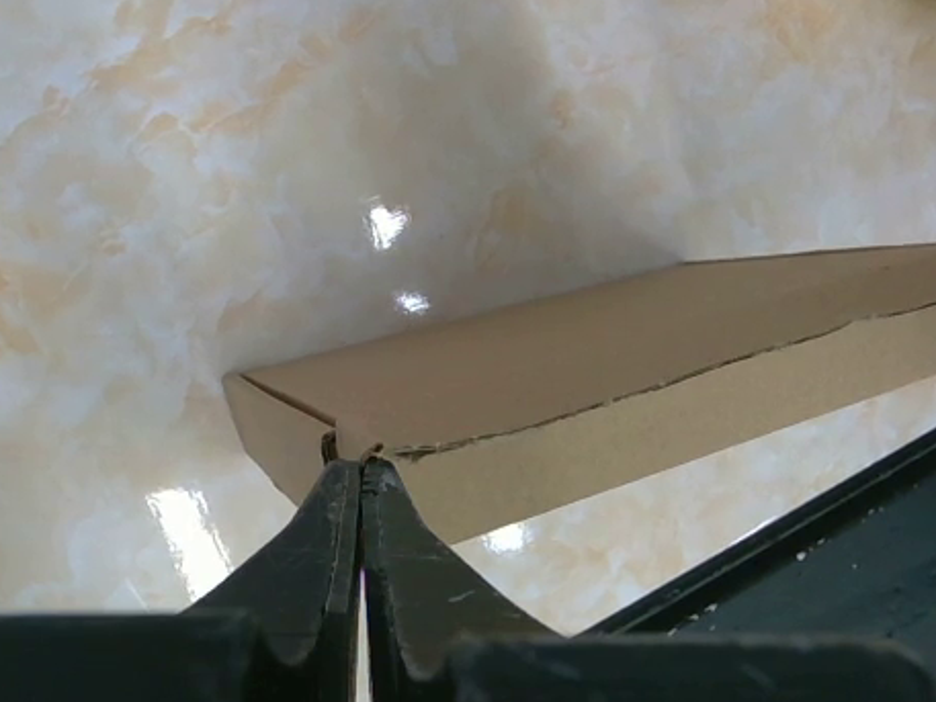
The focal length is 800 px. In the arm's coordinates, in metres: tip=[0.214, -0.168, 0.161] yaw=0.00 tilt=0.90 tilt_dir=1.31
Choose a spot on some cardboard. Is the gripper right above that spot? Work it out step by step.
Cardboard: pixel (517, 412)
Spot straight below the gripper: (277, 443)
Error right in the picture ≈ 0.037 m
Error up in the picture ≈ 0.012 m
Picture right, in the arm's axes = (cos(yaw), sin(yaw)) = (cos(0.00), sin(0.00)) = (1.000, 0.000)
Picture up, in the arm's axes = (-sin(yaw), cos(yaw)) = (0.000, 1.000)
Move = error right · picture right + error up · picture up = 0.037 · (1.000, 0.000) + 0.012 · (0.000, 1.000) = (0.037, 0.012) m
New position = tip + move = (0.214, -0.168) + (0.037, 0.012) = (0.251, -0.156) m
Length of the move = √(0.037² + 0.012²) = 0.039 m
Lined up (within 0.02 m)? 0.039 ≥ 0.02, so no
